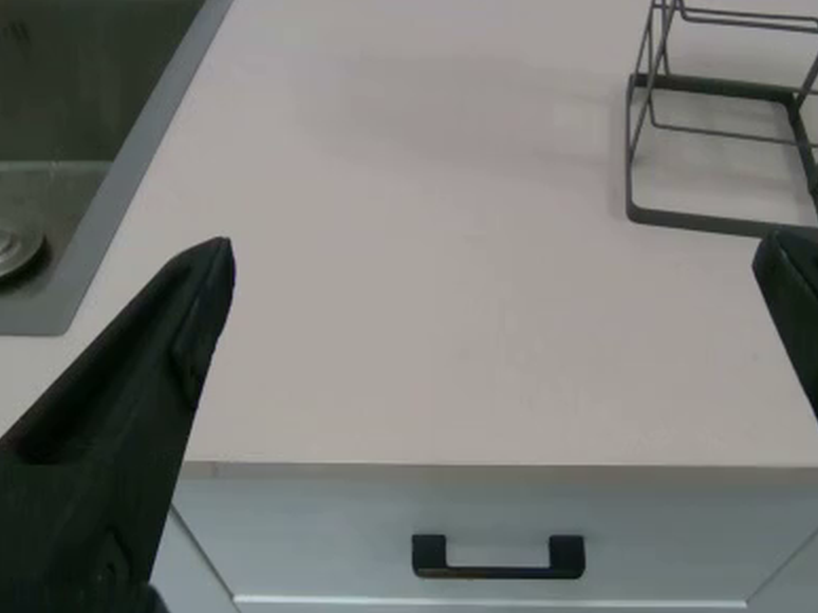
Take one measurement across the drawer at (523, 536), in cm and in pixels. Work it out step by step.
Real span: about 36.3 cm
Endpoints: (193, 534), (805, 539)
Span in the image = sqrt((805 - 193)^2 + (539 - 534)^2) = 612 px
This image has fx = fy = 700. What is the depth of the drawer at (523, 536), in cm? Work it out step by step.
Depth = focal length * real span / span in the image = 700 * 36.3 / 612 = 41.5 cm
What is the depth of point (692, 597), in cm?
50.0
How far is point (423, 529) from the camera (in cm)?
40.2
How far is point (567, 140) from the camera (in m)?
0.472
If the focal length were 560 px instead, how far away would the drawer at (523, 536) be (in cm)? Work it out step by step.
Depth = focal length * real span / span in the image = 560 * 36.3 / 612 = 33.2 cm
